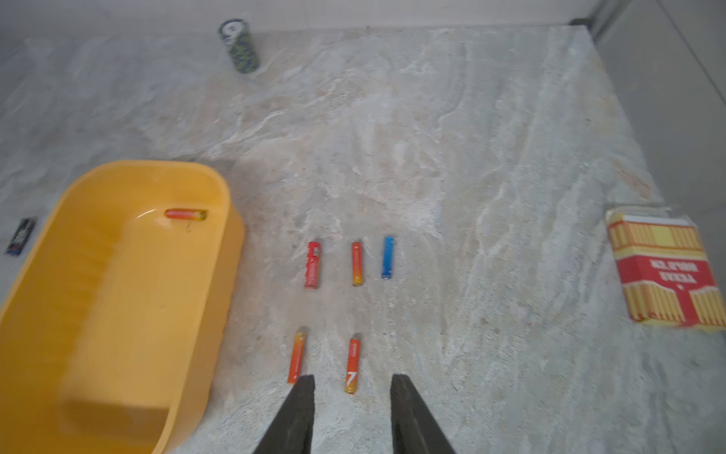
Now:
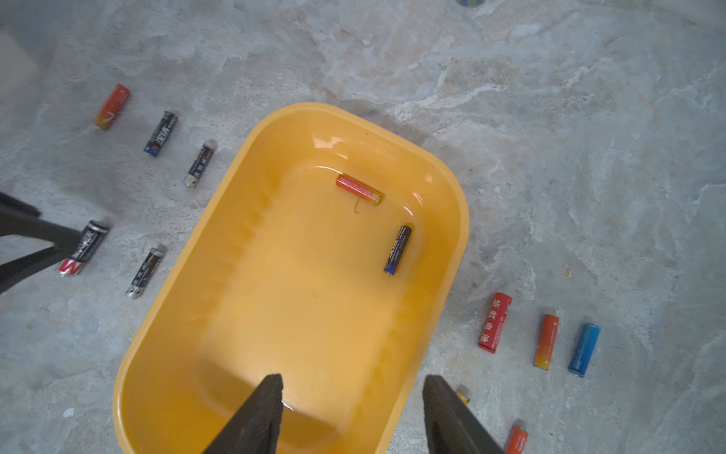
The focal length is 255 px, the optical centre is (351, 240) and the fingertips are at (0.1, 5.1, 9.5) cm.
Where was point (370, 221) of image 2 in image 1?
[200, 233]
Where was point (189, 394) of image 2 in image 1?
[56, 435]
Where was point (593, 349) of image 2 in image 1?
[395, 254]
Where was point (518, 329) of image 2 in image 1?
[336, 264]
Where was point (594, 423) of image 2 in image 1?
[416, 310]
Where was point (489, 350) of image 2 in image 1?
[313, 287]
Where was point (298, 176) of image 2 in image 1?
[134, 223]
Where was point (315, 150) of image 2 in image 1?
[141, 199]
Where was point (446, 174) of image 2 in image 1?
[209, 171]
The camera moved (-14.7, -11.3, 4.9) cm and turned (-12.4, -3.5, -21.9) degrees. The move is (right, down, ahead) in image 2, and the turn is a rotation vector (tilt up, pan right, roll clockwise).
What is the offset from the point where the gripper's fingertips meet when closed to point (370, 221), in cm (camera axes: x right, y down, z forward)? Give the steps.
Match in image 1: (200, 233)
Lens distortion: small
Without the rotation = (200, 233) rotated by (12.4, 3.5, 21.9) degrees = (237, 124)
Disparity in x = 237 − 370 = -133 px
Pixels from centre = 237 − 351 = -114 px
Depth = (focal length × move right − pixels from centre × move ahead) / disparity = (255 × (-14.7) − (-114) × 4.9) / (-133) = (-3748.5 − (-558.6)) / (-133) = -3189.9 / (-133) = 24.0 cm
Right of the camera = (x − centre x) × depth / focal length = (370 − 351) × 24.0 / 255 = 1.8 cm
Down from the camera = (y − centre y) × depth / focal length = (221 − 240) × 24.0 / 255 = -1.8 cm
Offset = (right, down, depth) − fingertips = (1.8, -1.8, 24.0) − (0.1, 5.1, 9.5) = (1.7, -6.9, 14.5) cm
If I closed now, would that point be between the fingertips? no
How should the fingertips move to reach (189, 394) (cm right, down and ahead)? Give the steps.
Match in image 1: (56, 435)
Lens distortion: small
Without the rotation = (56, 435) rotated by (12.4, 3.5, 21.9) degrees = (78, 253)
Disparity in y = 253 − 394 = -141 px
Pixels from centre = 253 − 240 = 13 px
Depth = (focal length × move down − pixels from centre × move ahead) / disparity = (255 × (-11.3) − 13 × 4.9) / (-141) = (-2881.5 − 63.7) / (-141) = -2945.2 / (-141) = 20.9 cm
Right of the camera ≈ -13.3 cm
Down from the camera ≈ 11.7 cm
Offset = (right, down, depth) − fingertips = (-13.3, 11.7, 20.9) − (0.1, 5.1, 9.5) = (-13.4, 6.6, 11.4) cm
If I closed now, would that point be between the fingertips? no
